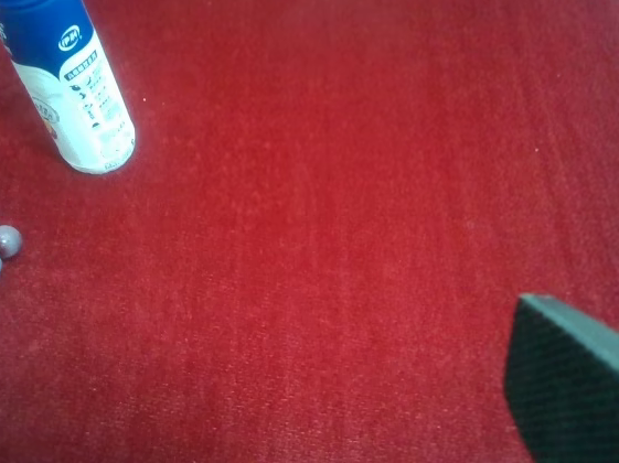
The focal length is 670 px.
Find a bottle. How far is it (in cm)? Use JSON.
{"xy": [62, 66], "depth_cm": 37.1}
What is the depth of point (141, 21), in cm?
53.2
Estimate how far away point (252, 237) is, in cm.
42.3
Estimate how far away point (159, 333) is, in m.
0.392
